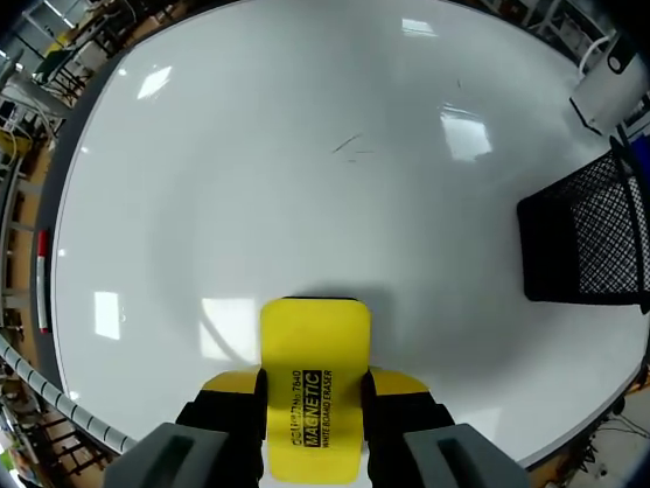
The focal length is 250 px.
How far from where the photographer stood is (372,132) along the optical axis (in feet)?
0.50

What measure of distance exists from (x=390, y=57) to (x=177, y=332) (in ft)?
0.90

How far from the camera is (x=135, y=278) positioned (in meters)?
0.14

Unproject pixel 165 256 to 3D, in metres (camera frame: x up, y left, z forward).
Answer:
(-0.007, 0.111, 0.146)

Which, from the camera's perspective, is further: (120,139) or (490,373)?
(120,139)

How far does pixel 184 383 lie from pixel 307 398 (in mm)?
102

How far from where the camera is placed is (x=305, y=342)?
0.311 ft

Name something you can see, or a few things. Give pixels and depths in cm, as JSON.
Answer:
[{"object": "eraser", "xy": [314, 381], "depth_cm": 9.1}]

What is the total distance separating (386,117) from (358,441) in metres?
0.19

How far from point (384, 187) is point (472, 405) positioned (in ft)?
0.51

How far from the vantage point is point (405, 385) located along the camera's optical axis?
77 millimetres

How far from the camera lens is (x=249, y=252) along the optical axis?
14.2 centimetres

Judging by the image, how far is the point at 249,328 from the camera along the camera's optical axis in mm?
134

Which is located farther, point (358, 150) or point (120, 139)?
point (120, 139)

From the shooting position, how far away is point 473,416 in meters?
0.11

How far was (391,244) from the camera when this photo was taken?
13.7 cm

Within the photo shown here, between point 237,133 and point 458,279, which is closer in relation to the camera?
point 458,279

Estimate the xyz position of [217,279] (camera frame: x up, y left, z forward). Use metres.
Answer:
(-0.021, 0.066, 0.140)
